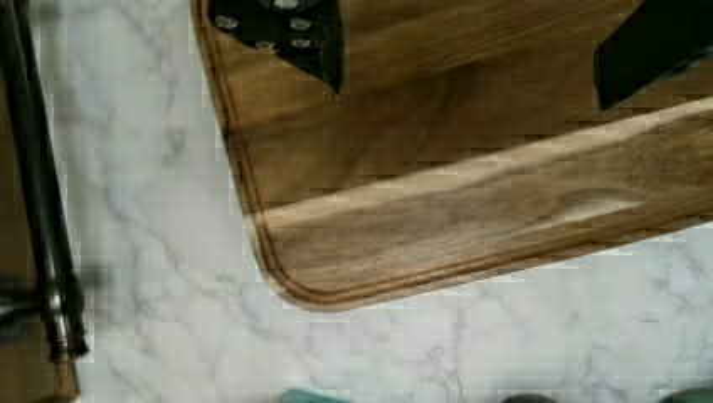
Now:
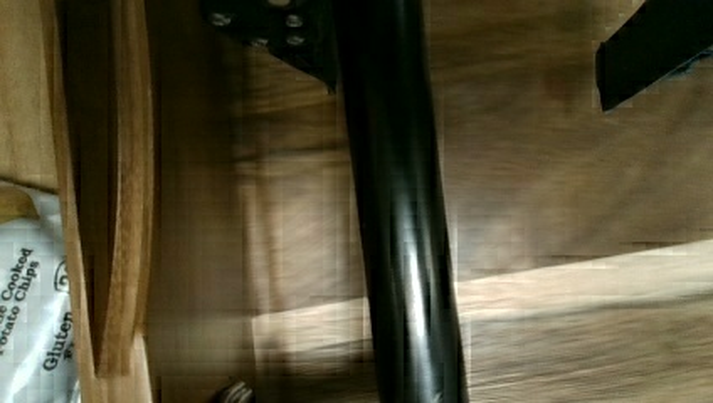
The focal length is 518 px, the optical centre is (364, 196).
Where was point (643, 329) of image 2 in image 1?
[439, 204]
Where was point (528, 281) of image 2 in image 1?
[381, 186]
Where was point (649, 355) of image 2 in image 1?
[443, 216]
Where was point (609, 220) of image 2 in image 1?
[417, 153]
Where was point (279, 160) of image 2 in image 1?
[259, 142]
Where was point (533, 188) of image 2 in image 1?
[379, 142]
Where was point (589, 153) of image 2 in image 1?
[404, 122]
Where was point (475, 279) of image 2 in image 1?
[355, 188]
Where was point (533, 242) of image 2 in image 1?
[381, 167]
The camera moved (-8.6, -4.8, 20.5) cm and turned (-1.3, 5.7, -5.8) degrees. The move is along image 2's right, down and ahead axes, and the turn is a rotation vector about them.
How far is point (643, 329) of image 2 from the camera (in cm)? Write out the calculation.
Match in image 1: (439, 204)
Lens distortion: small
With the camera's turn undone = (439, 204) rotated by (1.3, -5.7, 5.8) degrees = (386, 197)
Shift in x = 386 - 643 = -257 px
Pixels from centre = 386 - 364 = 22 px
Depth = (focal length · move right - pixels from centre · move ahead) / shift = (518 · (-8.6) - 22 · 20.5) / (-257) = (-4454.8 - 451) / (-257) = -4905.8 / (-257) = 19.1 cm
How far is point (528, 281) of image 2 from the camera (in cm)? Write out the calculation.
Match in image 1: (381, 186)
Lens distortion: small
With the camera's turn undone = (381, 186) rotated by (1.3, -5.7, 5.8) degrees = (331, 173)
Shift in x = 331 - 528 = -197 px
Pixels from centre = 331 - 364 = -33 px
Depth = (focal length · move right - pixels from centre · move ahead) / shift = (518 · (-8.6) - (-33) · 20.5) / (-197) = (-4454.8 - (-676.5)) / (-197) = -3778.3 / (-197) = 19.2 cm
